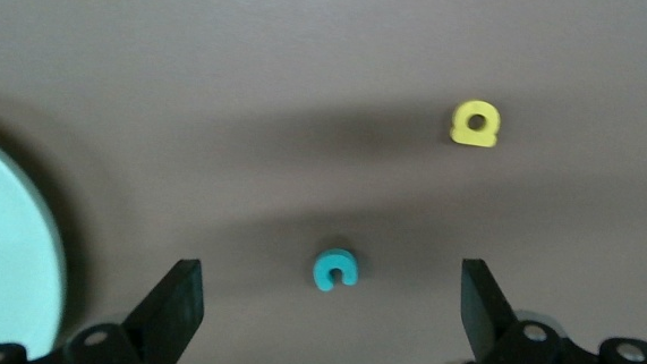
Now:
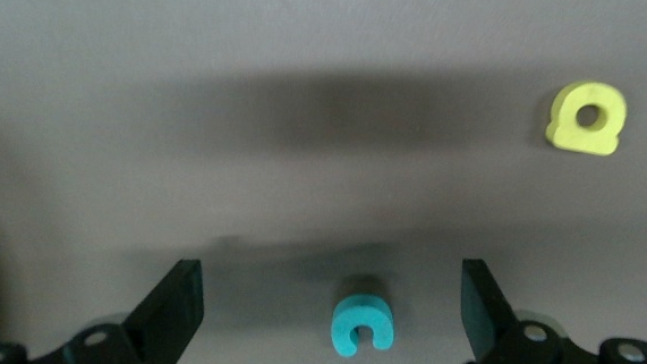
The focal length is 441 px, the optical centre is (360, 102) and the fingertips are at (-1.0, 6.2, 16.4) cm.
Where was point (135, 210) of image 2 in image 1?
[187, 203]
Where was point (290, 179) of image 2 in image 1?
[291, 176]
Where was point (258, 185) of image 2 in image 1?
[269, 180]
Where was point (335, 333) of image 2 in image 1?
[317, 275]
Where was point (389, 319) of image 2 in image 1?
[353, 264]
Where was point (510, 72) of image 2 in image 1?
[424, 95]
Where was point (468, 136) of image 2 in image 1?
[401, 138]
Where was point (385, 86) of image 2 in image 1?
[347, 109]
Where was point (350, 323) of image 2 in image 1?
[327, 268]
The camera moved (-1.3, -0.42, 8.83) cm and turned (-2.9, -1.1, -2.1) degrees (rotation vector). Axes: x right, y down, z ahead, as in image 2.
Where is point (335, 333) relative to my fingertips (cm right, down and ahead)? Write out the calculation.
Same point in image 1: (317, 275)
Lens distortion: small
Without the rotation = (317, 275) rotated by (2.9, 1.1, 2.1) degrees = (320, 248)
Parallax in y = 248 - 333 = -85 px
Pixels from centre = 248 - 102 = 146 px
Depth = (focal length * move down - pixels from centre * move ahead) / parallax = (441 * (-0.42) - 146 * 8.83) / (-85) = (-185.22 - 1289.18) / (-85) = -1474.4 / (-85) = 17.3 cm
Right of the camera = (x - centre x) * depth / focal length = (335 - 360) * 17.3 / 441 = -1.0 cm
Down from the camera = (y - centre y) * depth / focal length = (333 - 102) * 17.3 / 441 = 9.1 cm
Offset = (right, down, depth) - fingertips = (-1.0, 9.1, 17.3) - (-1.0, 6.2, 16.4) = (0.0, 2.9, 0.9) cm
Between the fingers? no
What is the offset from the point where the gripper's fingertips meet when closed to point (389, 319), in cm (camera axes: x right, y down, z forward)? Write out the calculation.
Same point in image 1: (353, 264)
Lens distortion: small
Without the rotation = (353, 264) rotated by (2.9, 1.1, 2.1) degrees = (356, 239)
Parallax in y = 239 - 319 = -80 px
Pixels from centre = 239 - 102 = 137 px
Depth = (focal length * move down - pixels from centre * move ahead) / parallax = (441 * (-0.42) - 137 * 8.83) / (-80) = (-185.22 - 1209.71) / (-80) = -1394.93 / (-80) = 17.4 cm
Right of the camera = (x - centre x) * depth / focal length = (389 - 360) * 17.4 / 441 = 1.1 cm
Down from the camera = (y - centre y) * depth / focal length = (319 - 102) * 17.4 / 441 = 8.6 cm
Offset = (right, down, depth) - fingertips = (1.1, 8.6, 17.4) - (-1.0, 6.2, 16.4) = (2.1, 2.4, 1.0) cm
Between the fingers? no
